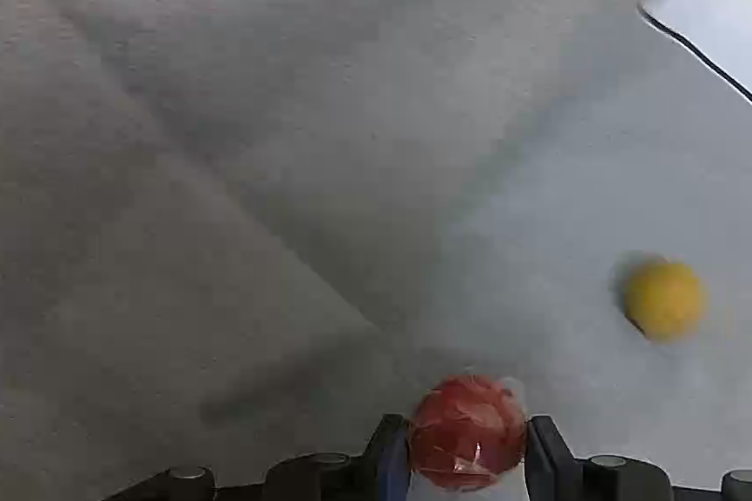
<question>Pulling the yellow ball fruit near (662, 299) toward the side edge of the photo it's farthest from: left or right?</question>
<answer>Left.</answer>
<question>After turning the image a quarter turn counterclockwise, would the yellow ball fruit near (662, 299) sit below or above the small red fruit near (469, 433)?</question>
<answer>Above.</answer>
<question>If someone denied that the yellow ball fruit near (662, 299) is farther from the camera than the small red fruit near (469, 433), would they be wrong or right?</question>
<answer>Wrong.</answer>
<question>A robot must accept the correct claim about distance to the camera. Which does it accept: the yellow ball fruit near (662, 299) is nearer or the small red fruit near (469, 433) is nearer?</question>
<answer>The small red fruit is nearer.</answer>
